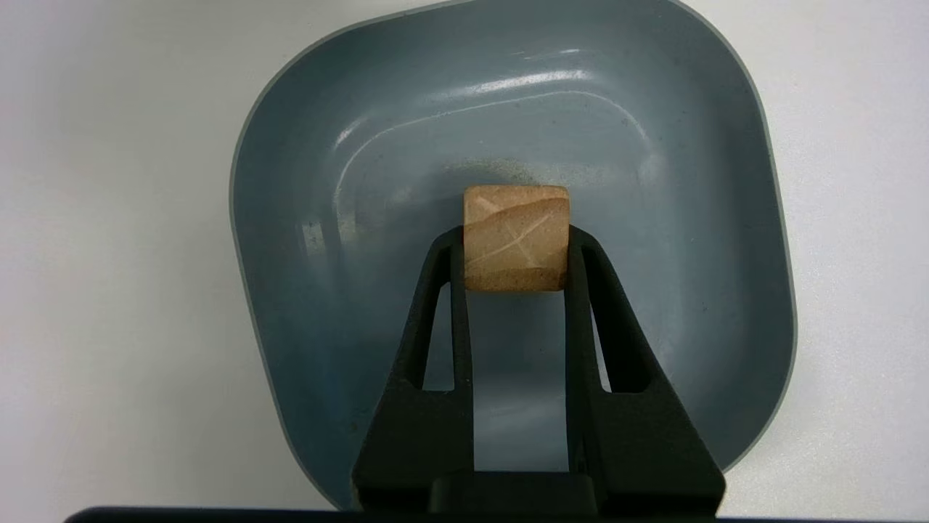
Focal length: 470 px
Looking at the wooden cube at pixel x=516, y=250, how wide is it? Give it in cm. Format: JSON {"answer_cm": 2.4}
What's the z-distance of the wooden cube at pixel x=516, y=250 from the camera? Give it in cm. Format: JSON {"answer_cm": 11.0}
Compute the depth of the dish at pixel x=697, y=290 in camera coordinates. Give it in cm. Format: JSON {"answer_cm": 13.6}
